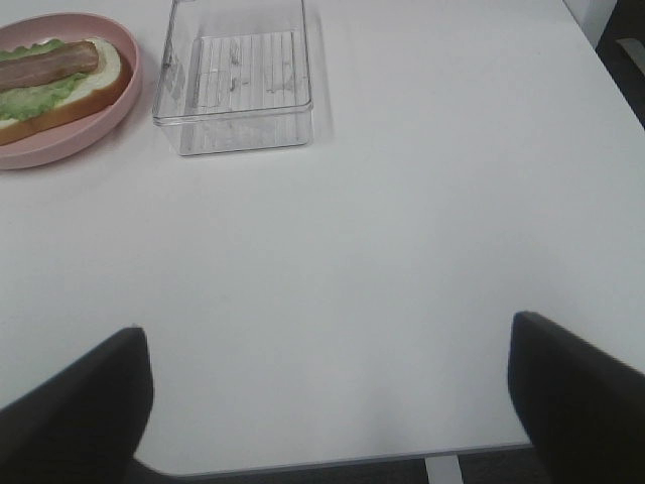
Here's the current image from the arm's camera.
**Question:** Does the plate at (50, 145) appear on the right-hand side relative to the gripper?
A. Yes
B. No
**Answer:** B

**Question:** How far ahead of the fingertips, along the gripper's axis, is the plate at (50, 145)?
A. 26 inches
B. 13 inches
**Answer:** B

